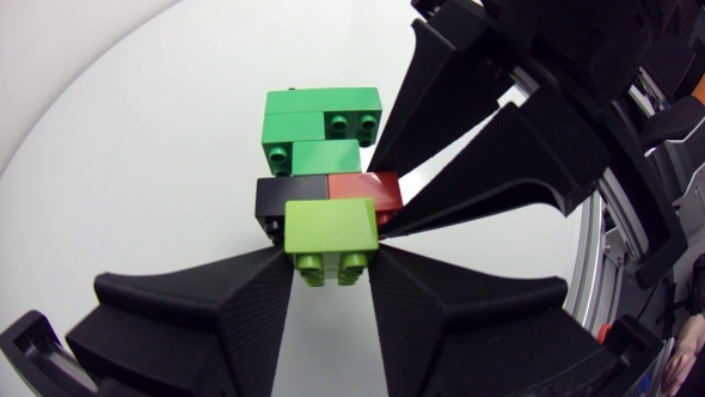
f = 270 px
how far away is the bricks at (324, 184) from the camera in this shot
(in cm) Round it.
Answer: roughly 12 cm
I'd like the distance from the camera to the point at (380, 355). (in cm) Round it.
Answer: roughly 20 cm
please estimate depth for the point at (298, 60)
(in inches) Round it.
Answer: roughly 13 in
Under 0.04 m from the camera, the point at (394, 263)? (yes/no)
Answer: no
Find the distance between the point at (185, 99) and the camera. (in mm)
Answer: roughly 284 mm
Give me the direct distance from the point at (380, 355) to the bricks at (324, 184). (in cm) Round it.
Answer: roughly 16 cm
